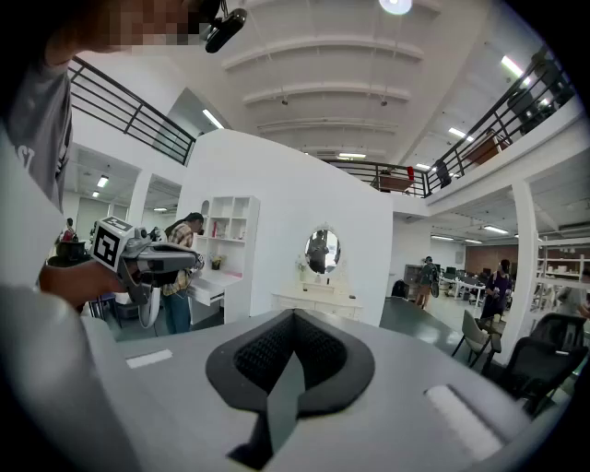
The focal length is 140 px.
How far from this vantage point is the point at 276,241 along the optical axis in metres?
1.997

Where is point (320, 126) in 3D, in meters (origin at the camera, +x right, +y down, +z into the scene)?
(1.045, -4.603, 4.746)

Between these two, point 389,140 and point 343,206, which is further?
point 389,140

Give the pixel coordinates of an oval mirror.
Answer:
(322, 251)

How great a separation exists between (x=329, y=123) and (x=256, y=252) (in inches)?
218.08

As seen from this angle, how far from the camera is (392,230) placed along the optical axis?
1.685 meters

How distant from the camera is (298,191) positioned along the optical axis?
1954mm

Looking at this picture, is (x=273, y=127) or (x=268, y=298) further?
(x=273, y=127)

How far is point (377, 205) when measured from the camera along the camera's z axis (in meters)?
1.731

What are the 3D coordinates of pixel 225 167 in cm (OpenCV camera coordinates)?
(-129.2, -136.5, 230.4)

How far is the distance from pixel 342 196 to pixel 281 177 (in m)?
0.948

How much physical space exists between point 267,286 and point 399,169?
4484 mm

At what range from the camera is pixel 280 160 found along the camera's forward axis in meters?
2.054

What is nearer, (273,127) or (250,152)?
(250,152)

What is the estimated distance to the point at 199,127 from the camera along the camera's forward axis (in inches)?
140.89

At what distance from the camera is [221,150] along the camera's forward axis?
2.371 m

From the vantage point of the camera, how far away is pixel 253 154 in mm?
2181

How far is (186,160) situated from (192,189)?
1.068m
